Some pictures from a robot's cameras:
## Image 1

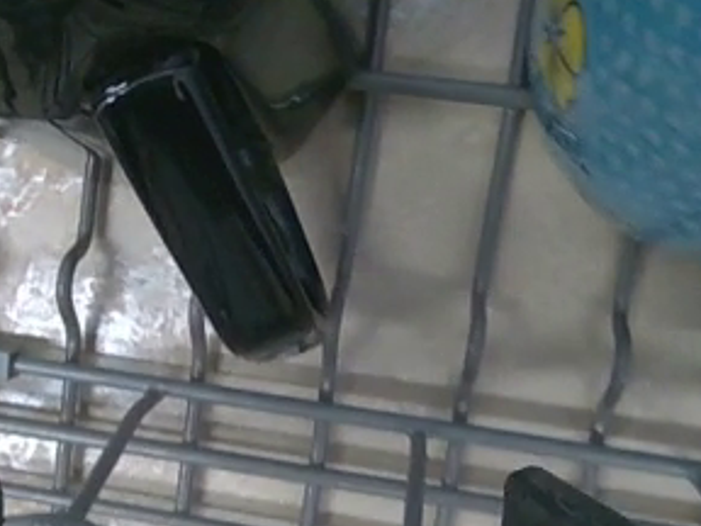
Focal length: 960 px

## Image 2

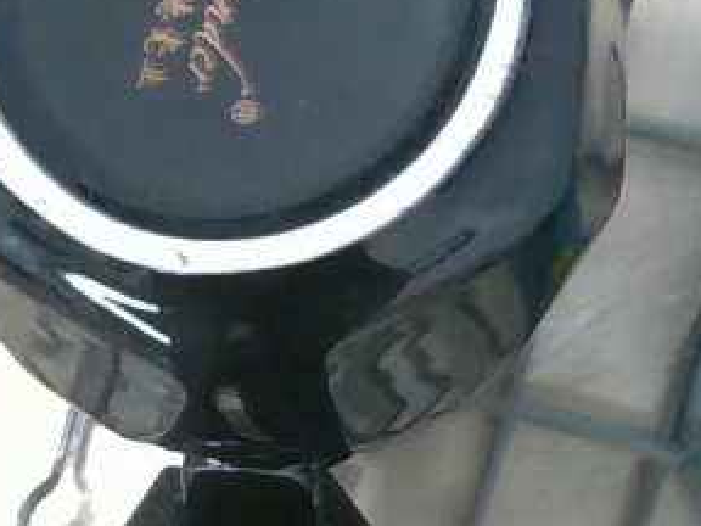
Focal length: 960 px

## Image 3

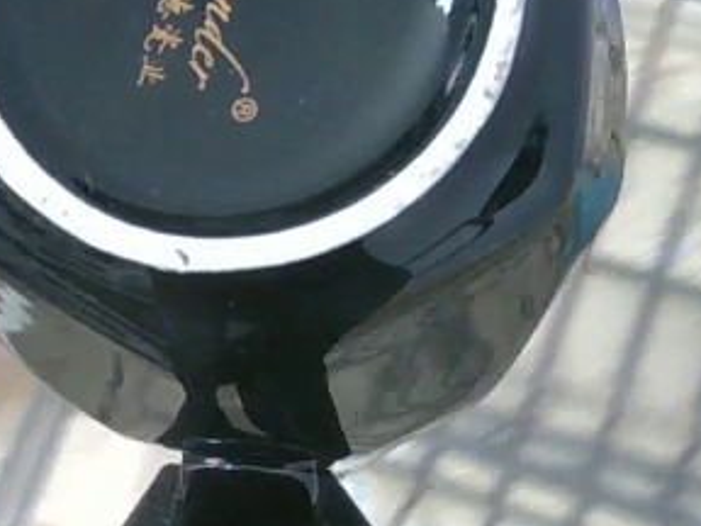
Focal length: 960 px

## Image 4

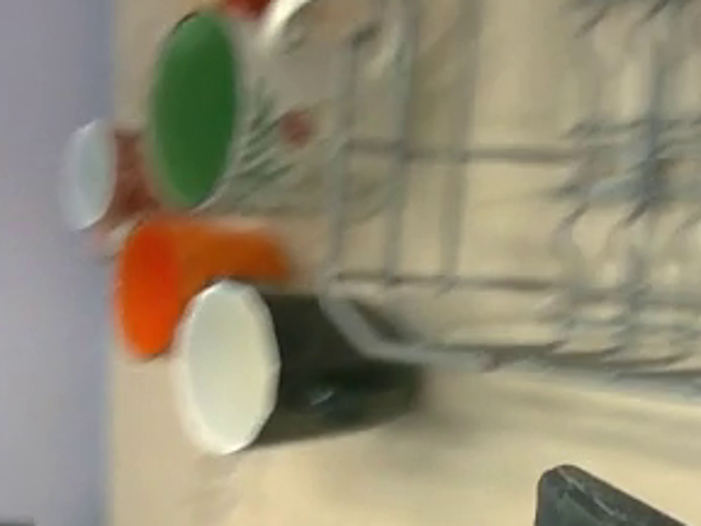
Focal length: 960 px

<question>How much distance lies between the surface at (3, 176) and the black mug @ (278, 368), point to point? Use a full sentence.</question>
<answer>The direct distance between the surface at (3, 176) and the black mug @ (278, 368) works out to 46.0 centimeters.</answer>
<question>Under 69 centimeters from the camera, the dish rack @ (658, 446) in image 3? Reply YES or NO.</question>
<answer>YES.</answer>
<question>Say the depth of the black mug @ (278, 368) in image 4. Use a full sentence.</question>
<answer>Along the camera's viewing axis, the black mug @ (278, 368) in image 4 is 43.8 centimeters out.</answer>
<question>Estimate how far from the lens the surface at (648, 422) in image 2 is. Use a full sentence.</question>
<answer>From where the picture was taken, the surface at (648, 422) in image 2 is about 18.4 centimeters away.</answer>
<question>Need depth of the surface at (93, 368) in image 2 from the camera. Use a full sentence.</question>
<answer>In camera coordinates, the surface at (93, 368) in image 2 has a depth of 9.4 centimeters.</answer>
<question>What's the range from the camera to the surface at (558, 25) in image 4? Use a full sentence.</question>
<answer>Measured from the camera, the surface at (558, 25) in image 4 is 46.5 centimeters away.</answer>
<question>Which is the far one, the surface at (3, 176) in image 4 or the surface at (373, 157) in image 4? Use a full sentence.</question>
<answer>Ranking the surface at (3, 176) in image 4 and the surface at (373, 157) in image 4 by depth, the farther comes out as the surface at (3, 176) in image 4.</answer>
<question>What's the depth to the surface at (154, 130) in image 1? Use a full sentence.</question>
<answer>Along the camera's viewing axis, the surface at (154, 130) in image 1 is 12.6 centimeters out.</answer>
